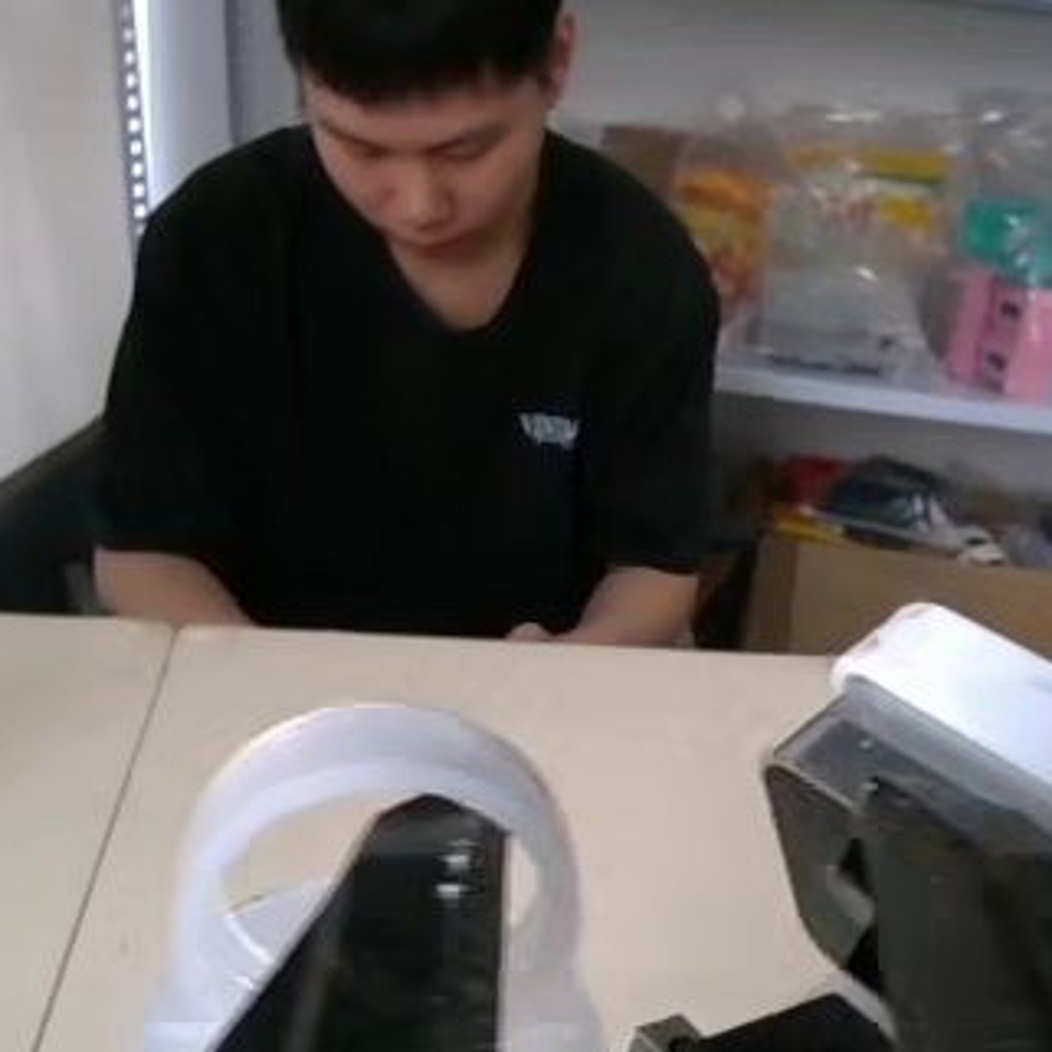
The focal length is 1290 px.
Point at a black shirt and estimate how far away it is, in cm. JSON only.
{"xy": [421, 362], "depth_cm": 94.3}
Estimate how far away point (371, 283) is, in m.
0.915
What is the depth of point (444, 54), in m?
0.722
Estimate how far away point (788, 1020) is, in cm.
17.0
